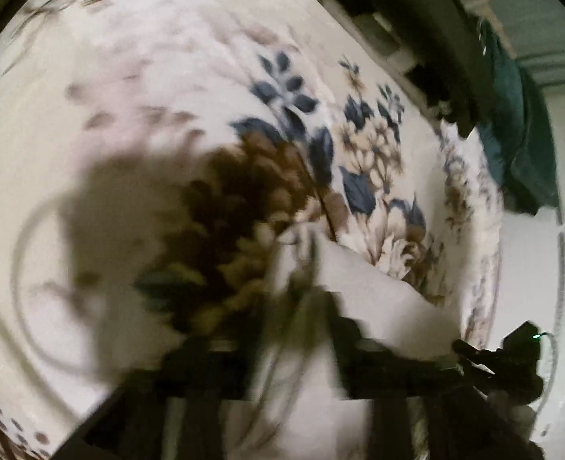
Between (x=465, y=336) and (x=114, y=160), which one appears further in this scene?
(x=465, y=336)

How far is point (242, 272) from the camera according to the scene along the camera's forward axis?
0.477 feet

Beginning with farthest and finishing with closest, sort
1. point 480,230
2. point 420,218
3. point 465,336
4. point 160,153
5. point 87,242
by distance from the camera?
point 480,230 > point 465,336 > point 420,218 > point 160,153 > point 87,242

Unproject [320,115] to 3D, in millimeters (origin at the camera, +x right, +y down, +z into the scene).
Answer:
(31, -96, 189)

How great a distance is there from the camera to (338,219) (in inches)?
7.49

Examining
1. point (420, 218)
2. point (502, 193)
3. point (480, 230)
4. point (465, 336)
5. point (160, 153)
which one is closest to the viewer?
point (160, 153)

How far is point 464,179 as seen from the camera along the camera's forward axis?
0.412m

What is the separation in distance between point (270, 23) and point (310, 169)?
0.147 m

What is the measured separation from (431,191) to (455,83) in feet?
0.532

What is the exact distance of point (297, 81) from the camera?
17.8cm

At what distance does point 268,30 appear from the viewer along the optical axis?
16.4 centimetres

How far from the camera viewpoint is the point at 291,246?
157 mm

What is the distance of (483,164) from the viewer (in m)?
0.571

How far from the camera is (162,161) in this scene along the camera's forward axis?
121 mm

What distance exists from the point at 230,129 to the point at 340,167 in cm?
9.7

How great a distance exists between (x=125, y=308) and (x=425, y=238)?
0.317 m

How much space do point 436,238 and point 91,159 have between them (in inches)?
14.85

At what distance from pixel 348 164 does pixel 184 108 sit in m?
0.139

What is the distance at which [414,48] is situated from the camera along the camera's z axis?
213 millimetres

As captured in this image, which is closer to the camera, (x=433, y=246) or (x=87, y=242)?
(x=87, y=242)

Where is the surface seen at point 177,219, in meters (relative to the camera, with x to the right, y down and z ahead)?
(-0.057, -0.006, 0.126)

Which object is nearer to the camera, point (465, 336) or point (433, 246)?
point (433, 246)

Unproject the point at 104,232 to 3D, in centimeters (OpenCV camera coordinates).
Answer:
(-9.1, 0.1, 10.3)
